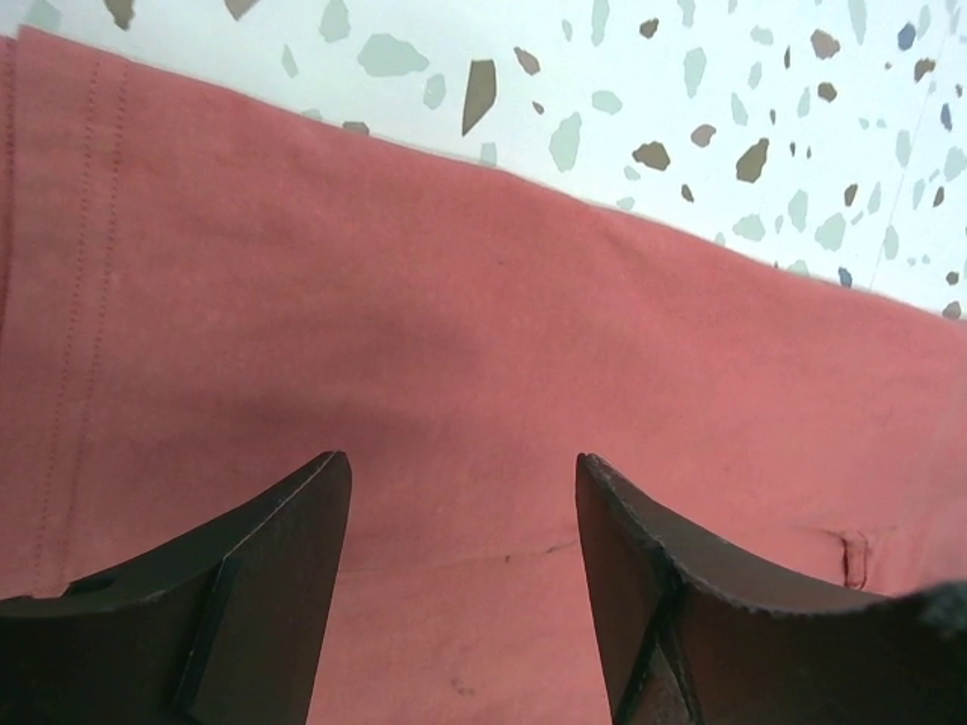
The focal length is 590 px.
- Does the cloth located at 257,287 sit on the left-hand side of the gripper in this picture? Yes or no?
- Yes.
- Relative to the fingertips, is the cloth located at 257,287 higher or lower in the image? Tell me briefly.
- In the image, the cloth located at 257,287 appears higher than the fingertips.
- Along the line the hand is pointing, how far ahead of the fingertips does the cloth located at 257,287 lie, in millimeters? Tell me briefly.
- I'd say 54 millimeters.
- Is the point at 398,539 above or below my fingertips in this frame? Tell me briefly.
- In the frame, the point at 398,539 is below the fingertips.
